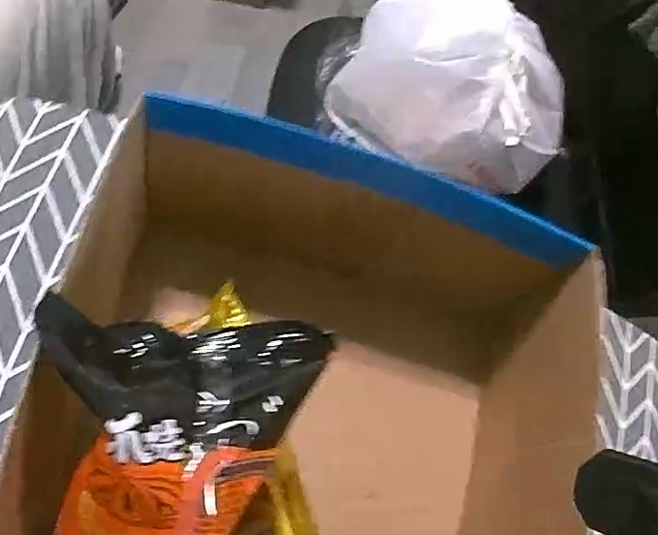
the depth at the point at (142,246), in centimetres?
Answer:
The depth is 32 cm.
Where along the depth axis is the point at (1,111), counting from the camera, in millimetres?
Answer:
It's about 350 mm away.
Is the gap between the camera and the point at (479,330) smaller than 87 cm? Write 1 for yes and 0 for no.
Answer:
1
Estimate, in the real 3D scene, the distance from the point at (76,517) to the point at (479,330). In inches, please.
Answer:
Just about 10 in.
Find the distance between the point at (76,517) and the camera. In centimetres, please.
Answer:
It's 18 cm away.
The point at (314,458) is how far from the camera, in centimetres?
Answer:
The point at (314,458) sits about 30 cm away.
